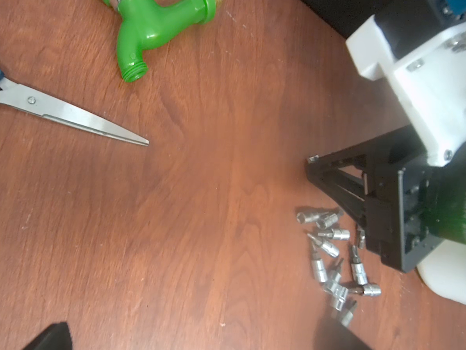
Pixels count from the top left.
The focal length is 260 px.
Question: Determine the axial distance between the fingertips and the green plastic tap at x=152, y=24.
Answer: For the fingertips to be even with the green plastic tap at x=152, y=24, the arm must advance 154 millimeters.

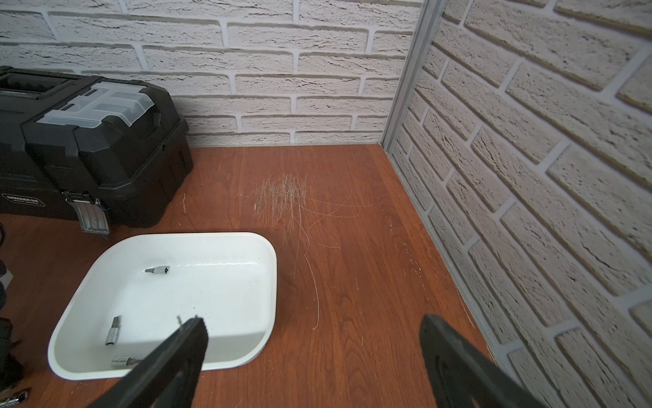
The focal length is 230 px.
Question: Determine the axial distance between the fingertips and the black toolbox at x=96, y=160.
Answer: For the fingertips to be even with the black toolbox at x=96, y=160, the arm must advance 236 millimeters.

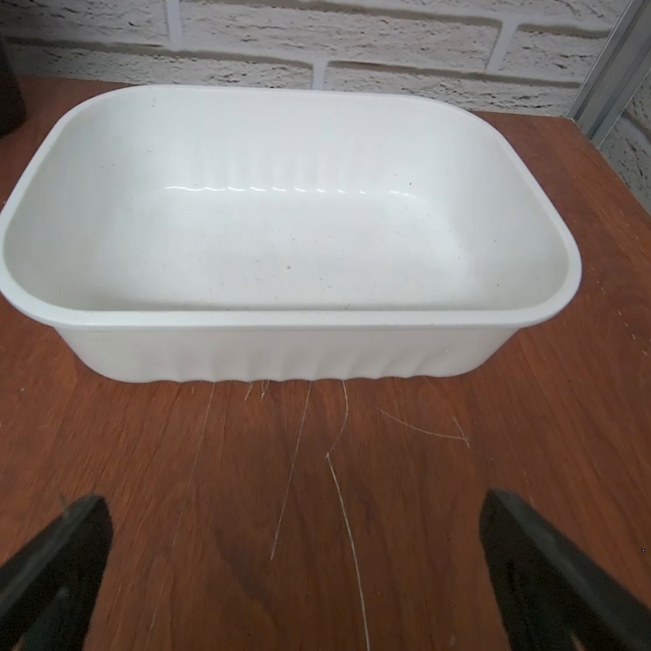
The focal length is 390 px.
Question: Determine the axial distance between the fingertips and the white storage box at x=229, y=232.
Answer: For the fingertips to be even with the white storage box at x=229, y=232, the arm must advance 179 millimeters.

